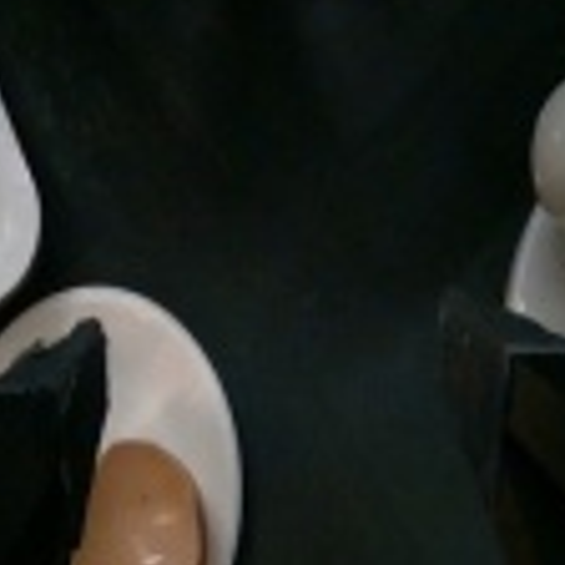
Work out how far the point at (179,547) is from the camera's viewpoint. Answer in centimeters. About 23 centimeters.
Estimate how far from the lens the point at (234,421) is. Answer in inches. About 10 inches.
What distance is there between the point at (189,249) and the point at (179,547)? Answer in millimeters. About 77 millimeters.
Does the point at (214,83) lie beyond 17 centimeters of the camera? Yep.
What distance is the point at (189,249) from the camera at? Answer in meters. About 0.27 meters.
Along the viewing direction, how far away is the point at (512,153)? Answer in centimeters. About 26 centimeters.
